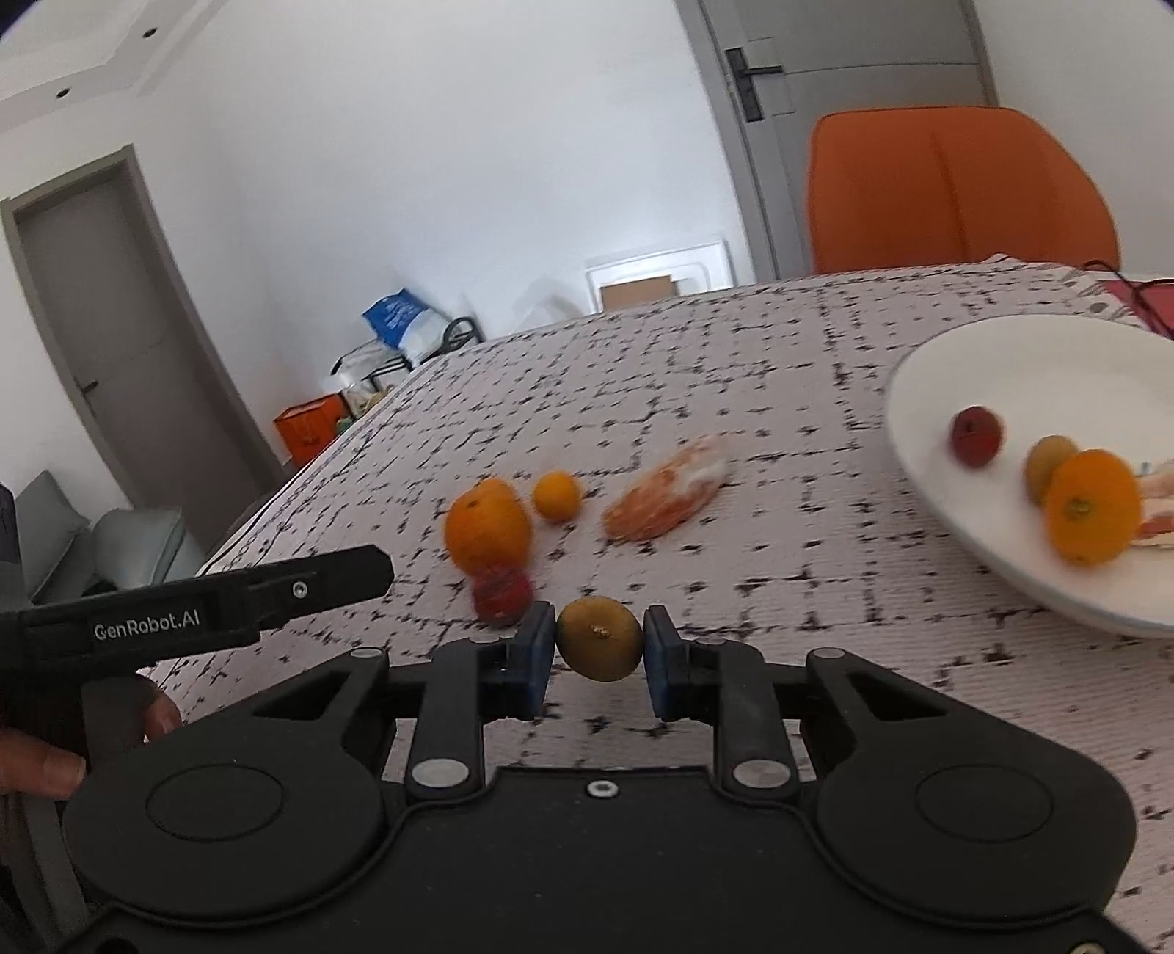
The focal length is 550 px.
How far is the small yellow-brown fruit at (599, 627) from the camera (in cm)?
12.8
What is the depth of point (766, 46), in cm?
111.1
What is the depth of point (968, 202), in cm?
54.4
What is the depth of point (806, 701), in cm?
8.4
